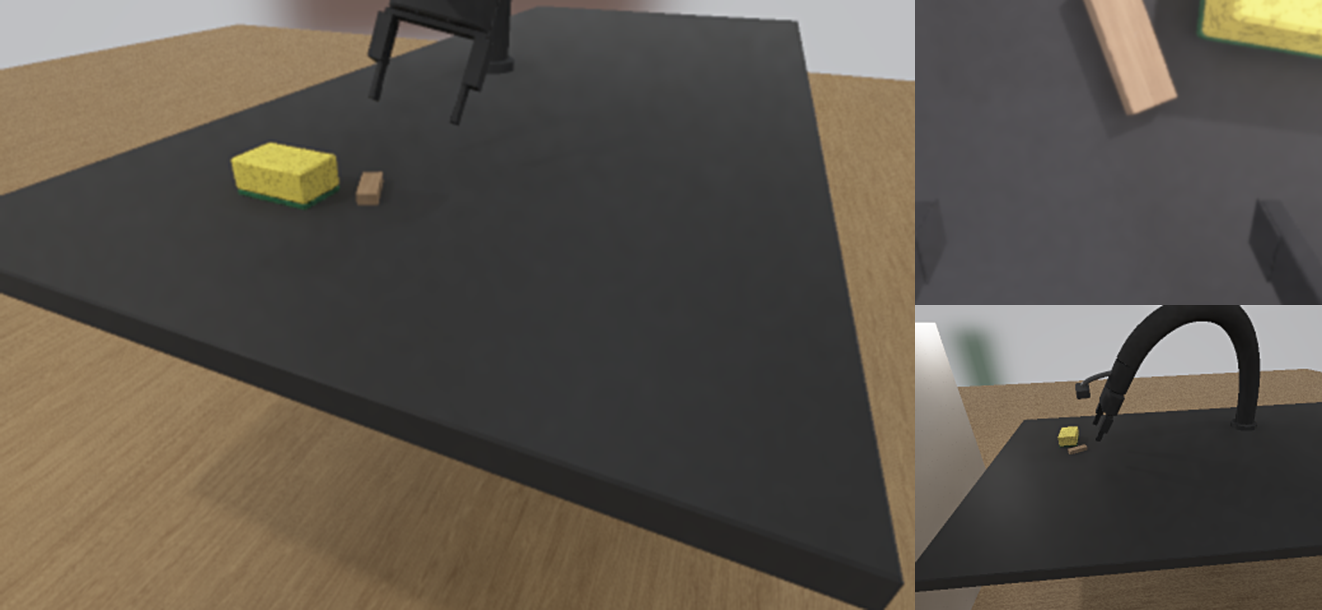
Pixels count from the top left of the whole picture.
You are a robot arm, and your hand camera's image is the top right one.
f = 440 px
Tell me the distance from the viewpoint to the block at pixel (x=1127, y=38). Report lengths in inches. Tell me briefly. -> Relative to the camera, the block at pixel (x=1127, y=38) sits at a depth of 7.2in.
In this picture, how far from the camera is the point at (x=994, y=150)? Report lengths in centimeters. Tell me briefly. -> From where the picture was taken, the point at (x=994, y=150) is about 18.6cm away.
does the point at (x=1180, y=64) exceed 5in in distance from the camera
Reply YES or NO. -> YES
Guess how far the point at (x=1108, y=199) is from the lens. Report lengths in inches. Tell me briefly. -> Along the camera's viewing axis, the point at (x=1108, y=199) is 7.8in out.
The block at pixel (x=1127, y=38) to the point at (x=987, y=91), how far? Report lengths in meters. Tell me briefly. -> The distance of the block at pixel (x=1127, y=38) from the point at (x=987, y=91) is about 0.063m.
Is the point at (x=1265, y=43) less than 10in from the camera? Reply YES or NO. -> YES
